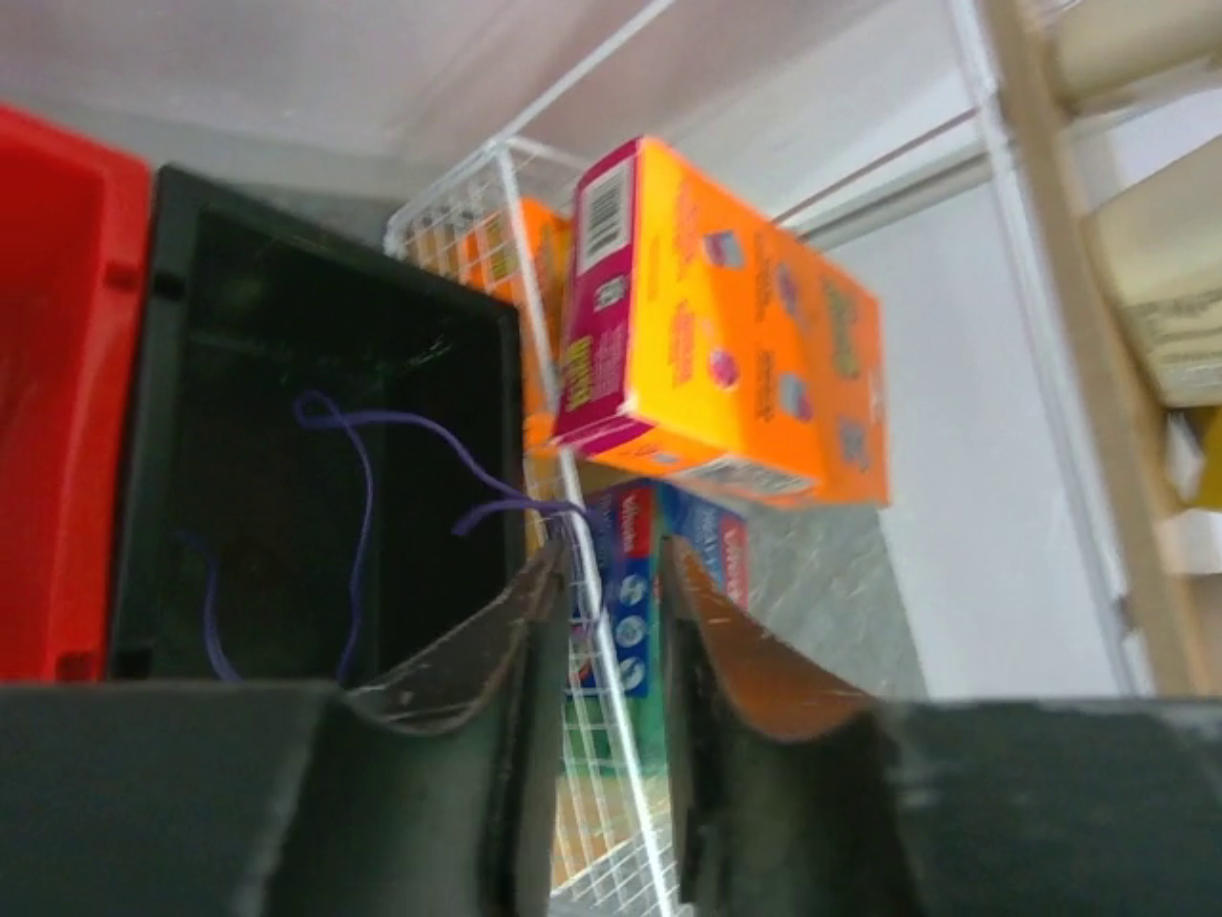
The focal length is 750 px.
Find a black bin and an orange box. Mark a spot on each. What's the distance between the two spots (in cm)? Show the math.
Black bin: at (270, 310), depth ~ 24.3 cm
Orange box: at (722, 367), depth ~ 25.5 cm
Difference across the image ~ 15.0 cm
Depth difference = 25.5 - 24.3 = 1.2 cm
Straight-line distance = sqrt(difference across the image**2 + depth difference**2) = sqrt(15.0**2 + 1.2**2) = 15.0 cm
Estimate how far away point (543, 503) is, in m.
0.263
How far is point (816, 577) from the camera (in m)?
0.563
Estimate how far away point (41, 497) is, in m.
0.168
